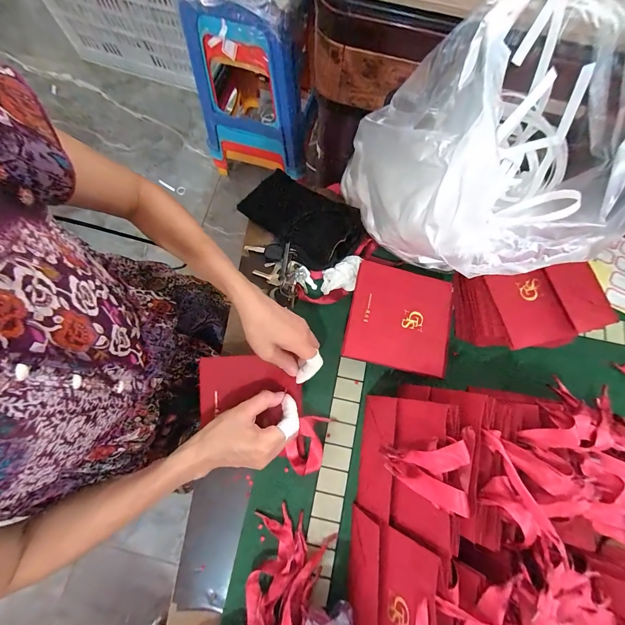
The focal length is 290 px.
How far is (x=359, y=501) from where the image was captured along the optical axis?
0.38m

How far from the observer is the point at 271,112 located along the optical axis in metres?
1.15

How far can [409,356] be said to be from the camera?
1.328 ft

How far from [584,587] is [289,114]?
3.446 ft

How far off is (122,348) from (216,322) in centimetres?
22.7

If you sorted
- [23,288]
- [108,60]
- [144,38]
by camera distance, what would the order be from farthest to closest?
[108,60], [144,38], [23,288]

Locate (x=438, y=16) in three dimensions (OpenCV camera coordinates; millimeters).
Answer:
(121, -283, 277)

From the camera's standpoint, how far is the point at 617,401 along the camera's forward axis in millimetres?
431

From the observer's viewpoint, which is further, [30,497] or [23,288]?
[30,497]

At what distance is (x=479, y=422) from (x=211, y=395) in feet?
1.08

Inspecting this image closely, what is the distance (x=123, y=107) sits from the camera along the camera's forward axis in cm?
115.6

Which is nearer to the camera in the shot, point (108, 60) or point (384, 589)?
point (384, 589)

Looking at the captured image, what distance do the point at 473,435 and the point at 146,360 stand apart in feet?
1.24

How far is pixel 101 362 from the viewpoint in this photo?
0.947 feet

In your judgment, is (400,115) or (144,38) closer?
(400,115)

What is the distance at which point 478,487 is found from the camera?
289 mm

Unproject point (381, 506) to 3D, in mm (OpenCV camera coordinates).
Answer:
(87, 245, 365)

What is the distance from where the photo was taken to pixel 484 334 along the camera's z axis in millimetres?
416

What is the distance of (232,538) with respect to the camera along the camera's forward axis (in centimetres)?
37.5

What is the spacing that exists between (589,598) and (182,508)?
88.2 cm

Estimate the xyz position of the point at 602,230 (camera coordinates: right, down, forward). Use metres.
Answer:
(0.225, -0.064, 0.224)

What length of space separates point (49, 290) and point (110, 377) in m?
0.11

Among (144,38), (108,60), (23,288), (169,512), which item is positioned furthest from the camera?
(108,60)
